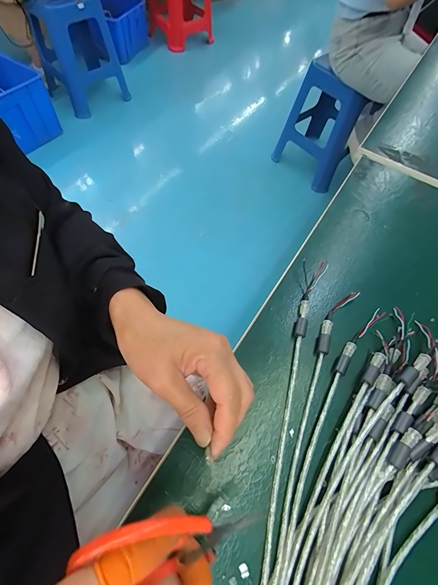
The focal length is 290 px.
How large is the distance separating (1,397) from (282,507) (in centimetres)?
22.6

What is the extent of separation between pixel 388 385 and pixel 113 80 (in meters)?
2.431

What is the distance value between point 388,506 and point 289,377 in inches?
4.76

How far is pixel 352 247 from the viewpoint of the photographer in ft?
1.206

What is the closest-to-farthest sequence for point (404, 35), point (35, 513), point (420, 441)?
point (420, 441) → point (35, 513) → point (404, 35)

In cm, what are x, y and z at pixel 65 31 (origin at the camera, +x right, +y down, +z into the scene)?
(-79.6, -135.1, 149.4)

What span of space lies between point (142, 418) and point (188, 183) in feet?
6.753

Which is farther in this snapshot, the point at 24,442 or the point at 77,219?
the point at 77,219

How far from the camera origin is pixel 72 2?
1423mm

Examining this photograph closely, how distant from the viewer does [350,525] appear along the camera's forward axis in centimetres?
21.7

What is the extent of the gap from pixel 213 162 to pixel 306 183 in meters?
0.766

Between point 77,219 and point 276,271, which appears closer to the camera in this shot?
point 77,219

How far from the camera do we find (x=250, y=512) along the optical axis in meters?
0.235

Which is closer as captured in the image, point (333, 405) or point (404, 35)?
point (333, 405)

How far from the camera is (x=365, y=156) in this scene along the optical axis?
0.466 meters

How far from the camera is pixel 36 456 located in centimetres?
30.9

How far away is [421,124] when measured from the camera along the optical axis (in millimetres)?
514

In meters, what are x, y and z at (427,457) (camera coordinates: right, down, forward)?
(0.173, 0.136, 0.239)

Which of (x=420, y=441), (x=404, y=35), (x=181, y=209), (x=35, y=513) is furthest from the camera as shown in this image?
(x=181, y=209)

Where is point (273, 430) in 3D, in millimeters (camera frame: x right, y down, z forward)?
(50, 126, 264)

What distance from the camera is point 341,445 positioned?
0.248m

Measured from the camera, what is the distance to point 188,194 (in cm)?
223.8

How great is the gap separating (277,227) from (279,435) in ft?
5.823
